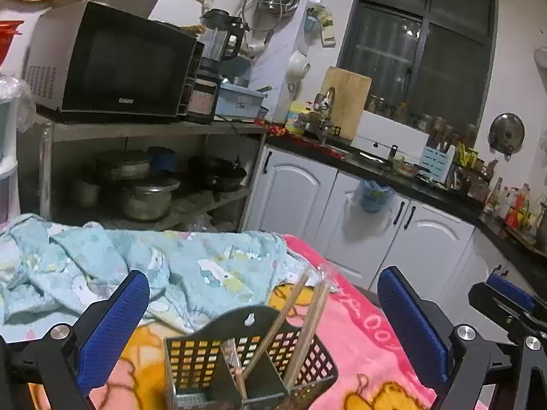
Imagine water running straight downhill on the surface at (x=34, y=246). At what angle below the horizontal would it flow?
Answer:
13 deg.
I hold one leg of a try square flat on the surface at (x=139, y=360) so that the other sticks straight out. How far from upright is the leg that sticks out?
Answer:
0 deg.
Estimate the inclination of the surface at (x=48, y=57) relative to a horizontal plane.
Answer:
87 deg.
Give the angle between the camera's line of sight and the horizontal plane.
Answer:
20 deg.
